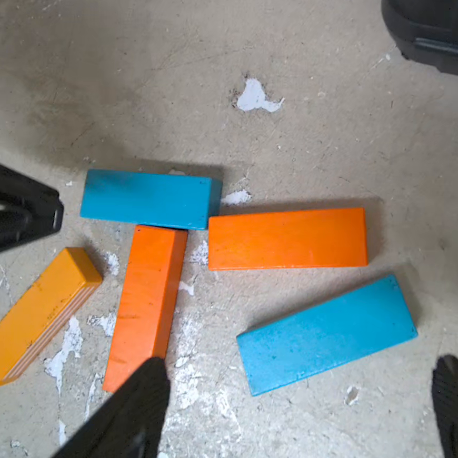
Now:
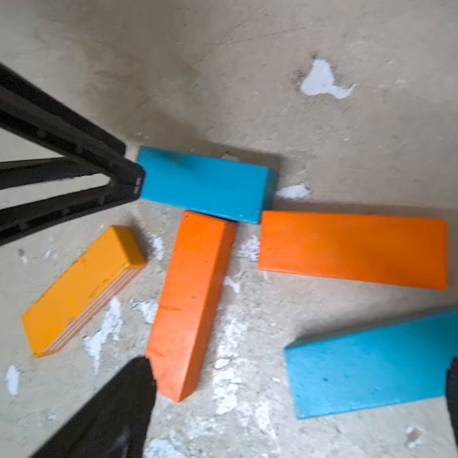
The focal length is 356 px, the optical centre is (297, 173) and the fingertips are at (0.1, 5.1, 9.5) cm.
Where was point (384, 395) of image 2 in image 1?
[323, 361]
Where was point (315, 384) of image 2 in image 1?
[265, 363]
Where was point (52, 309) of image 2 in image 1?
[8, 337]
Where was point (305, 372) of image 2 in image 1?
[256, 354]
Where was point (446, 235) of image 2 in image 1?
[365, 219]
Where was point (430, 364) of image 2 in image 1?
[359, 328]
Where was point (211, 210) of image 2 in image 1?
[161, 222]
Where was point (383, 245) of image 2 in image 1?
[315, 235]
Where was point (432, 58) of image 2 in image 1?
[346, 72]
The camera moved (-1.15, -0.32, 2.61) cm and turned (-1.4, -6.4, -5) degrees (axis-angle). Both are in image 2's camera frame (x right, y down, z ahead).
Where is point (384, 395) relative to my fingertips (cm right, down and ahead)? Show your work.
Same point in image 1: (323, 361)
Lens distortion: small
Without the rotation = (323, 361) rotated by (1.4, 6.4, 5) degrees = (347, 355)
Disparity in y = 355 - 395 = -40 px
Pixels from centre = 355 - 173 = 182 px
Depth = (focal length * move down - pixels from centre * move ahead) / disparity = (356 * (-0.32) - 182 * 2.61) / (-40) = (-113.92 - 475.02) / (-40) = -588.94 / (-40) = 14.7 cm
Right of the camera ~ 3.6 cm
Down from the camera ~ 8.6 cm
From the fingertips = (right, down, depth) - fingertips = (3.6, 8.6, 14.7) - (0.1, 5.1, 9.5) = (3.5, 3.5, 5.2) cm
Would closing now pinch that exact spot? no
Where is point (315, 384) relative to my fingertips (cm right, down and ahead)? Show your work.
Same point in image 1: (265, 363)
Lens distortion: small
Without the rotation = (265, 363) rotated by (1.4, 6.4, 5) degrees = (289, 349)
Disparity in y = 349 - 384 = -35 px
Pixels from centre = 349 - 173 = 176 px
Depth = (focal length * move down - pixels from centre * move ahead) / disparity = (356 * (-0.32) - 176 * 2.61) / (-35) = (-113.92 - 459.36) / (-35) = -573.28 / (-35) = 16.4 cm
Right of the camera ~ 0.8 cm
Down from the camera ~ 9.1 cm
From the fingertips = (right, down, depth) - fingertips = (0.8, 9.1, 16.4) - (0.1, 5.1, 9.5) = (0.7, 4.0, 6.9) cm
Would closing now pinch that exact spot? no
